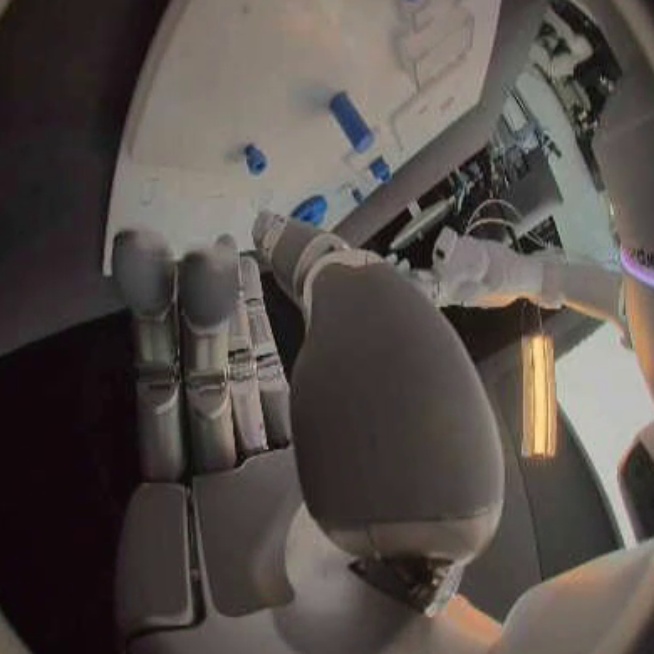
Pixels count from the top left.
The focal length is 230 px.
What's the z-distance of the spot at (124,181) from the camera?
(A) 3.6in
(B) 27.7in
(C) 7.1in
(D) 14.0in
A
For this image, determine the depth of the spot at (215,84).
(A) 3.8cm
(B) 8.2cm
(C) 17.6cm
B
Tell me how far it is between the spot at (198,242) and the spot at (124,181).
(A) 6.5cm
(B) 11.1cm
B
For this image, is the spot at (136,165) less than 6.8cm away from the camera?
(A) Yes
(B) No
B
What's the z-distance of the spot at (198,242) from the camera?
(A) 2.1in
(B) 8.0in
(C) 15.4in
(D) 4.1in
B
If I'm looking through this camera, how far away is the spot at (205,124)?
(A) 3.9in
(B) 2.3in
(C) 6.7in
A
